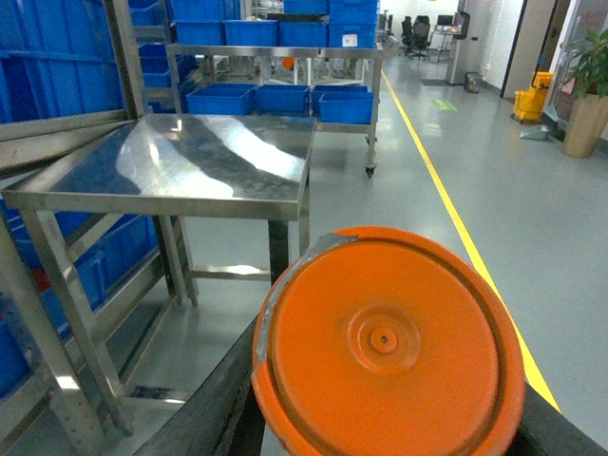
Operator: camera to the spot at 131,124 longer than camera to the spot at 427,258?
A: Yes B: No
Robot: A
Operator: camera to the spot at 103,96 longer than camera to the spot at 277,397?
A: No B: Yes
Robot: B
Operator: camera to the spot at 506,417 longer than camera to the spot at 51,379?
A: No B: Yes
Robot: A
